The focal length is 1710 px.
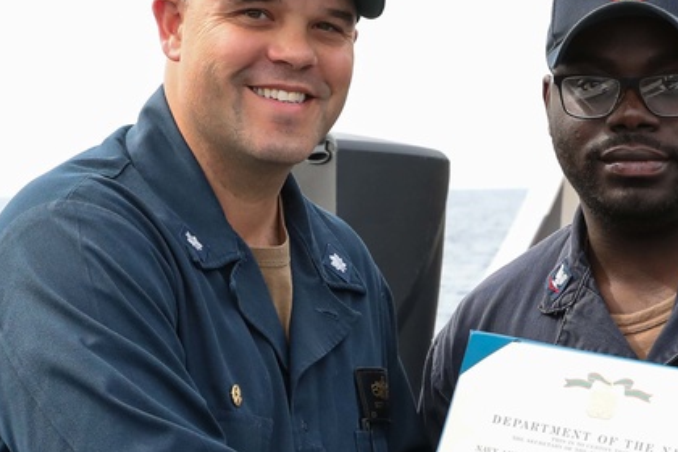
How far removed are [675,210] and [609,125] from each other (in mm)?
179

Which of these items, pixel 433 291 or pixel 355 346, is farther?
pixel 433 291

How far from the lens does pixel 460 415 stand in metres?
2.83

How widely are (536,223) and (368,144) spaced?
5810mm

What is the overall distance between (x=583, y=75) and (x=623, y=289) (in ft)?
1.27

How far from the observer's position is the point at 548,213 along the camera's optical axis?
33.8 feet

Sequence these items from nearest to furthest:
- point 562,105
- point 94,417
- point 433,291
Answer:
1. point 94,417
2. point 562,105
3. point 433,291

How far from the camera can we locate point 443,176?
4702 millimetres

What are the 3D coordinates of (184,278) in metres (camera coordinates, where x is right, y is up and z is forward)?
(-0.23, -0.08, 2.62)

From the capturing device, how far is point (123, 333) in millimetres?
2467

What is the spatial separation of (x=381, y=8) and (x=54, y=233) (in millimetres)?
702

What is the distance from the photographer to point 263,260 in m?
2.85

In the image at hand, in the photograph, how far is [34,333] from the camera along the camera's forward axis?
2.44 metres

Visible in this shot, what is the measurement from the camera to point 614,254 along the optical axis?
9.52 ft

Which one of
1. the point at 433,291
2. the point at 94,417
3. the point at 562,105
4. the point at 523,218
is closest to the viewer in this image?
the point at 94,417

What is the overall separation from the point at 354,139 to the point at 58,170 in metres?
1.93

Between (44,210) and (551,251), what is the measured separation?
3.22 ft

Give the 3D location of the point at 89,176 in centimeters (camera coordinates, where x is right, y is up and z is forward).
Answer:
(-38, 7, 263)

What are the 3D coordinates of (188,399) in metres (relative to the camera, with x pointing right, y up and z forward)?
(-0.22, -0.25, 2.47)

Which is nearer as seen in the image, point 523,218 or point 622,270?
point 622,270

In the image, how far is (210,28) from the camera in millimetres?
2729

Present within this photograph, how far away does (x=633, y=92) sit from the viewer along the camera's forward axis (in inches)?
108
